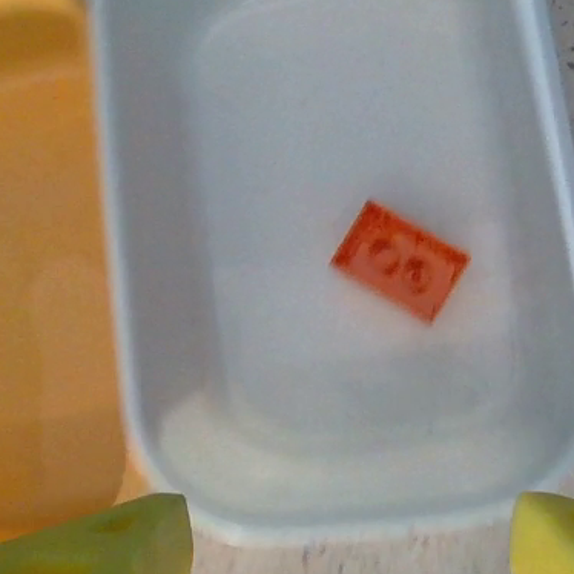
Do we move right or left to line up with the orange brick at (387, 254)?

The orange brick at (387, 254) is positioned to the gripper's right.

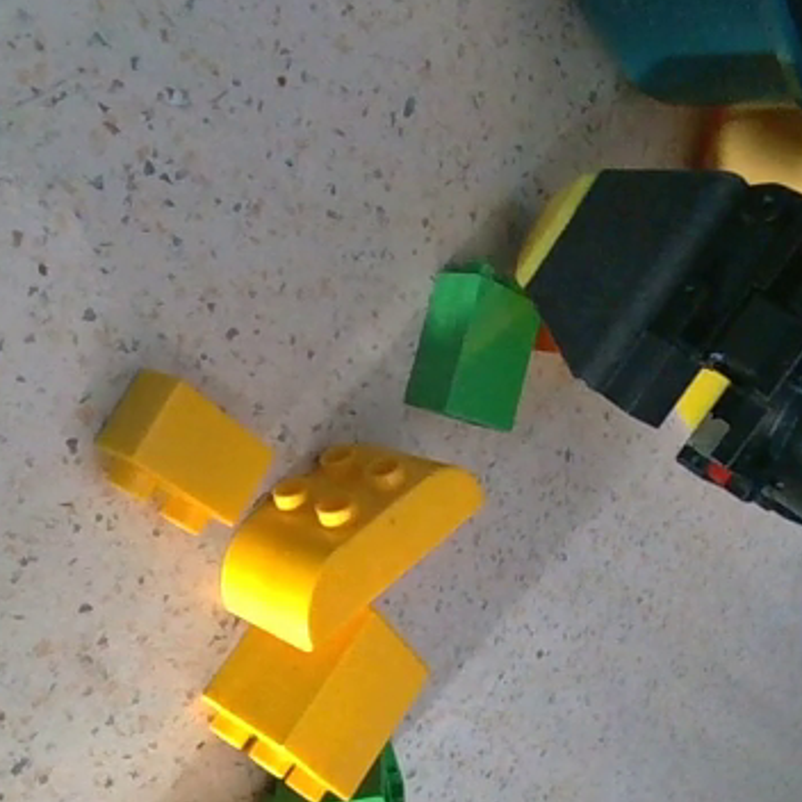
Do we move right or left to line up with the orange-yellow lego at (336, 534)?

The orange-yellow lego at (336, 534) is positioned to the gripper's left.

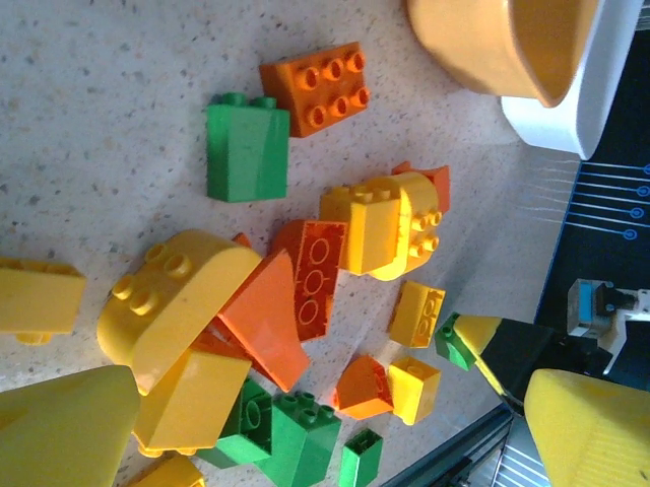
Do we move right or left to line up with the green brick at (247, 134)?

The green brick at (247, 134) is positioned to the gripper's left.

